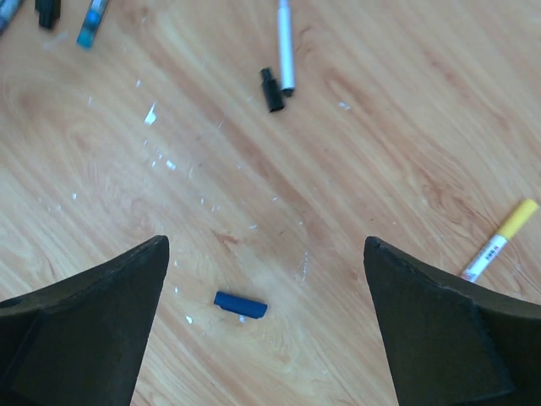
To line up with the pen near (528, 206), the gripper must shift right.
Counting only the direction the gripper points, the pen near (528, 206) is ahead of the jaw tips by 0.098 m.
